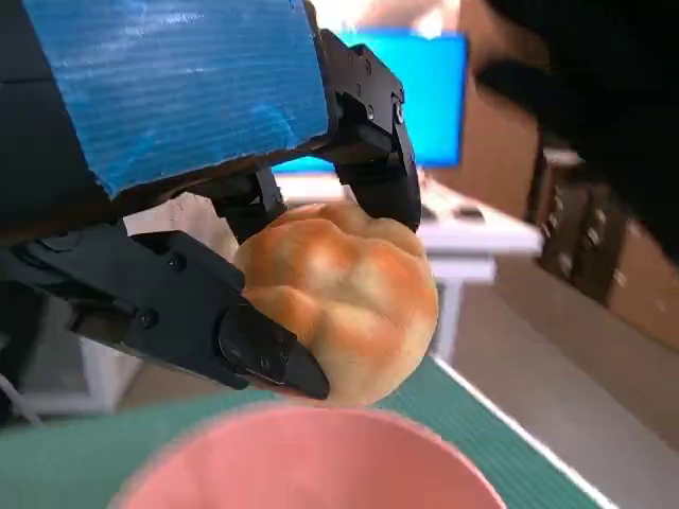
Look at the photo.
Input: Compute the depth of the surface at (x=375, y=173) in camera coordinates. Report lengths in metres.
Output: Looks like 0.149 metres.
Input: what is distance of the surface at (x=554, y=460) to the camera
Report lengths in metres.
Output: It's about 0.366 metres away.
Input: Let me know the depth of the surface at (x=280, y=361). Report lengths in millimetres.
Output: It's about 101 millimetres away.
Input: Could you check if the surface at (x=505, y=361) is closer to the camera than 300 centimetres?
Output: yes
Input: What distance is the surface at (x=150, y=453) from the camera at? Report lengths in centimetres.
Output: Estimated at 34.7 centimetres.
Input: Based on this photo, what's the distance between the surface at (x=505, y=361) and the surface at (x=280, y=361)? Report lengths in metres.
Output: It's about 2.058 metres.
